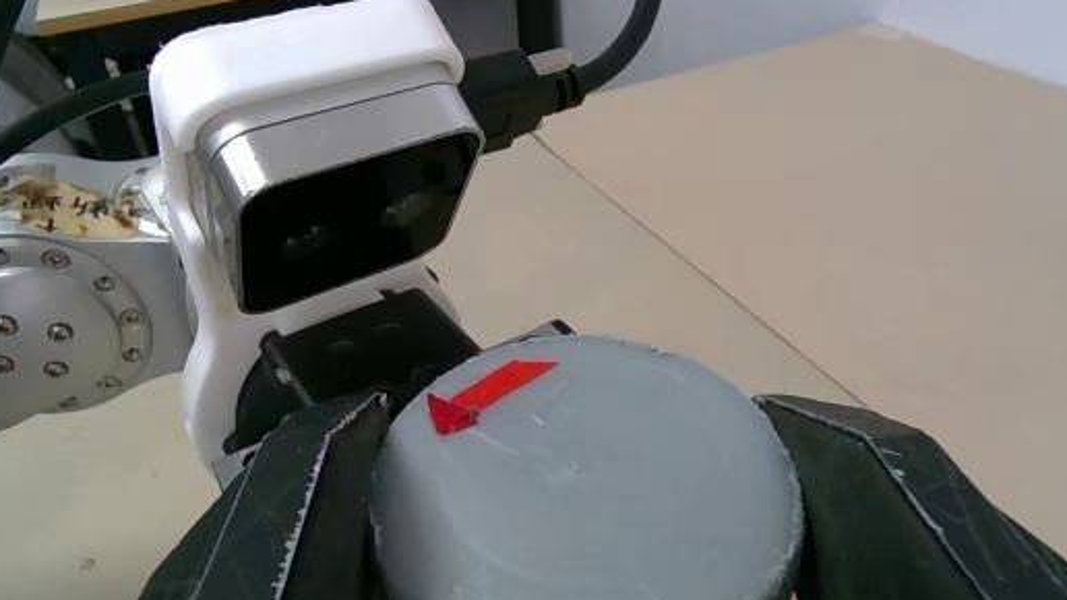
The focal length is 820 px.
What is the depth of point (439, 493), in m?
0.09
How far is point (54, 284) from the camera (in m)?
0.20
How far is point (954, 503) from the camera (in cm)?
6.8
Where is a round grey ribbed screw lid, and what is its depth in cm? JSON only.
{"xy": [590, 547], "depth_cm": 8.1}
